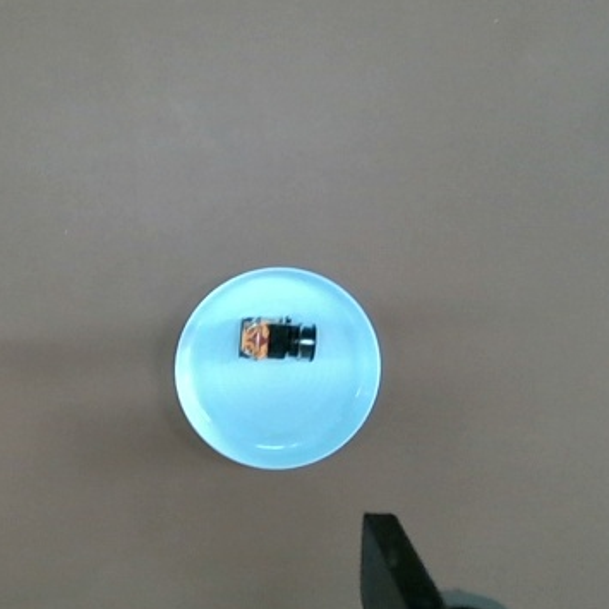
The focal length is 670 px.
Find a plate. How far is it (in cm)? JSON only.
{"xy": [275, 414], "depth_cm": 61.5}
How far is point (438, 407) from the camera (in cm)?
62.2
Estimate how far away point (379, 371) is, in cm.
60.3
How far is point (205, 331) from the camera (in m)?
0.604
